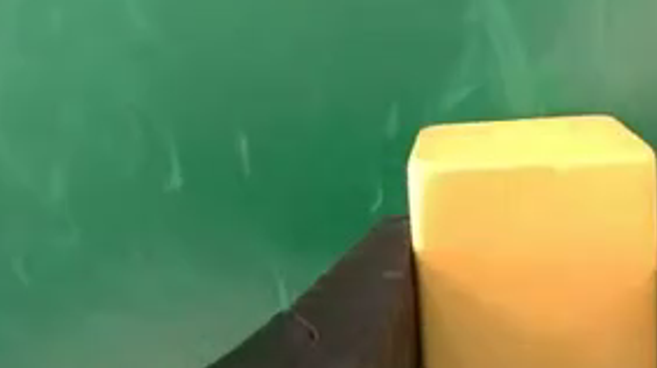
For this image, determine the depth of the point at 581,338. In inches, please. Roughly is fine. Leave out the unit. 4
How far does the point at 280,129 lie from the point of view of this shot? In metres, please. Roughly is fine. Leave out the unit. 0.12
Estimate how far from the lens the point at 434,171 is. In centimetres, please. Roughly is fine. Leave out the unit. 9
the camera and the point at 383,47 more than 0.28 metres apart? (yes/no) No
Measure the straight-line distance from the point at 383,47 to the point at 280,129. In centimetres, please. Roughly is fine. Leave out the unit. 2
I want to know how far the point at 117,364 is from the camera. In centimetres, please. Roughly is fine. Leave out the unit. 13
